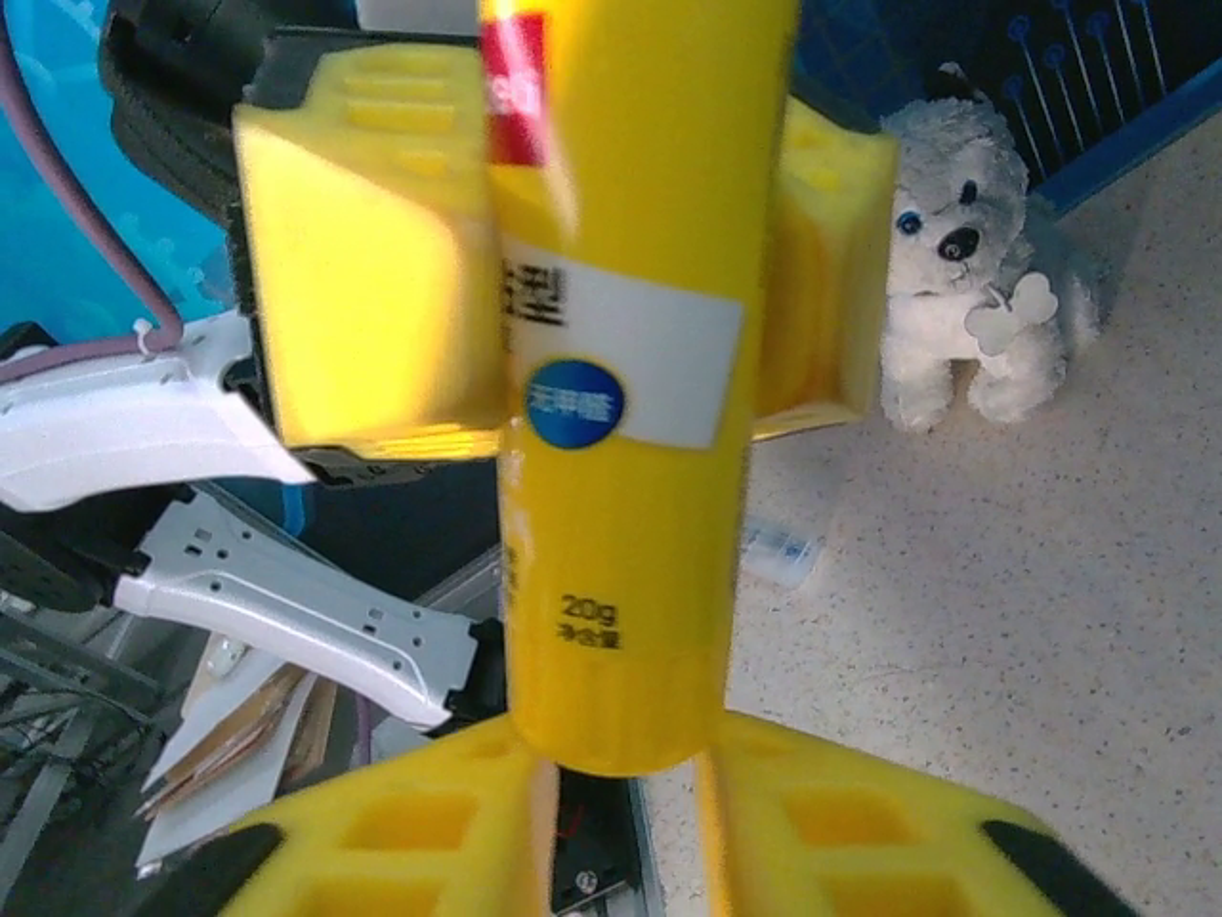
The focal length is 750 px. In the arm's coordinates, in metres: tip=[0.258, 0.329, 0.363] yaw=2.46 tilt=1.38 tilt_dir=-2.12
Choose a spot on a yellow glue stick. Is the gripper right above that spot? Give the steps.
Yellow glue stick: at (634, 109)
Where the gripper would land: (624, 744)
Gap right in the picture ≈ 0.042 m
Gap up in the picture ≈ 0.006 m
Picture right, in the arm's axes = (cos(yaw), sin(yaw)) = (cos(2.46), sin(2.46)) = (-0.777, 0.630)
Picture up, in the arm's axes = (-sin(yaw), cos(yaw)) = (-0.630, -0.777)
Move = gap right · picture right + gap up · picture up = 0.042 · (-0.777, 0.630) + 0.006 · (-0.630, -0.777) = (-0.036, 0.022) m
Target = tip + move = (0.258, 0.329) + (-0.036, 0.022) = (0.222, 0.351) m
Distance to move = √((-0.036)² + 0.022²) = 0.042 m
Lined up (within 0.02 m)? 0.042 ≥ 0.02, so no
